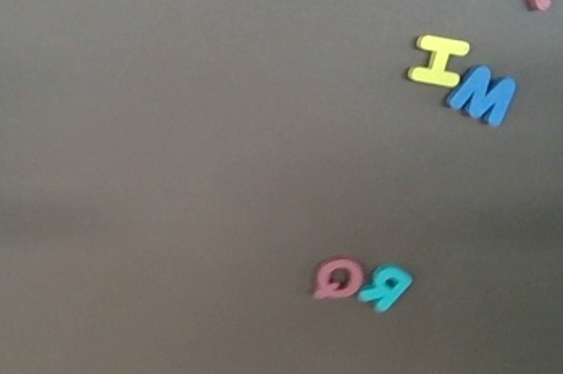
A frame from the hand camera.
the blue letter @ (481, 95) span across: 3.5 centimeters
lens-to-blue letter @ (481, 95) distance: 41.0 centimeters
